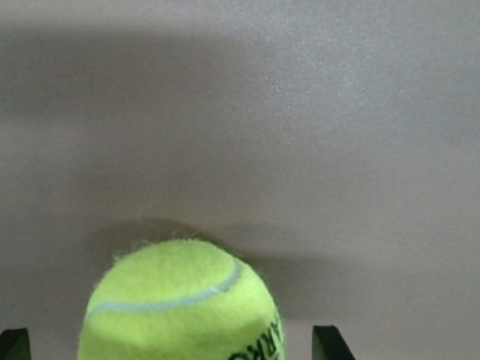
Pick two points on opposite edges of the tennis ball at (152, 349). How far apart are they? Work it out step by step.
Actual size ≈ 6.3 cm
Endpoints: (78, 349), (282, 349)
Apparent size = 282 − 78 = 204 px
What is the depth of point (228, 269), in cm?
15.4
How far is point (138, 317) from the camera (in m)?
0.142
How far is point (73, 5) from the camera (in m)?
0.168
